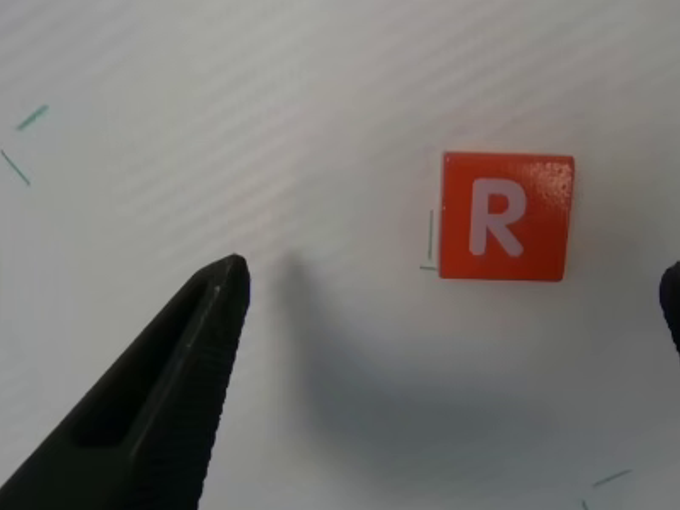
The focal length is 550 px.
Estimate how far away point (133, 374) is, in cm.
8.7
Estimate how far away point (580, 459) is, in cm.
16.1
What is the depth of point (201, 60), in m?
0.13
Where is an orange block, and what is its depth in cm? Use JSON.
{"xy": [507, 191], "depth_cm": 12.6}
